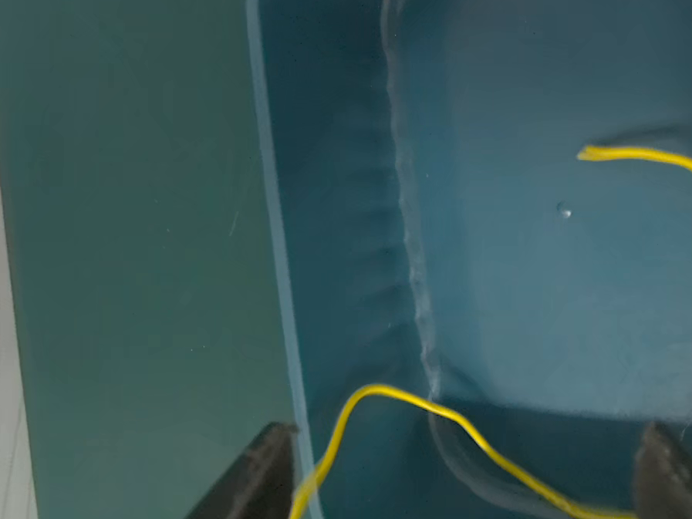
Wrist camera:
### What's the distance to the blue bin located at (273, 119) from the camera position?
Around 18.0 cm

### From this vantage point, how far off is the point at (272, 400)?
Around 30.6 cm

### What's the range from the camera to the point at (282, 82)?
Around 18.2 cm

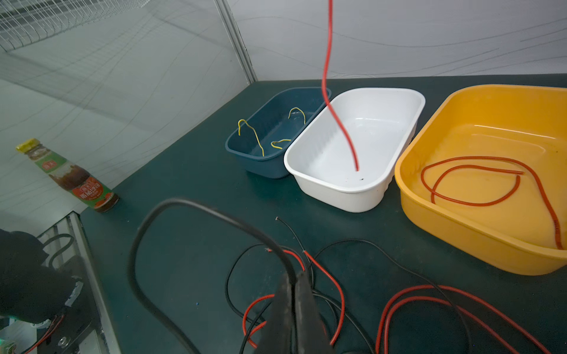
### What's the distance to the point at (200, 108) from the camera position?
Around 75.6 cm

### From this vantage point, how far off is the point at (134, 100)?
Around 59.8 cm

### What's the range from the camera to the point at (420, 225)?
Around 24.0 cm

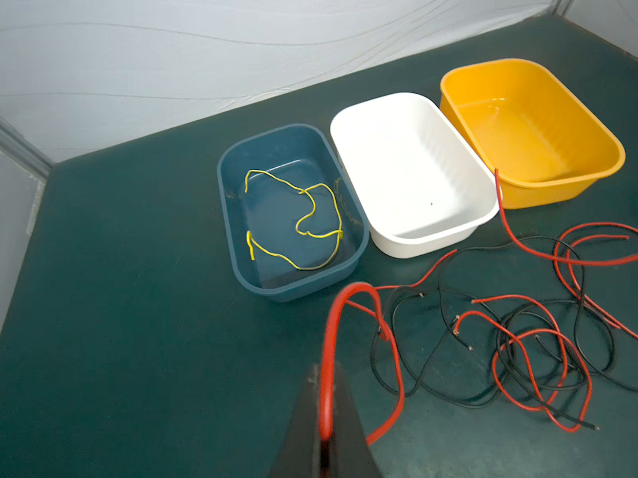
### What's the distance to the point at (240, 89) from the camera position?
Around 55.7 cm

### From this vantage point, how far off is the point at (290, 354)?
Around 32.1 cm

### What's the range from the camera to the point at (353, 344)?
Around 31.7 cm

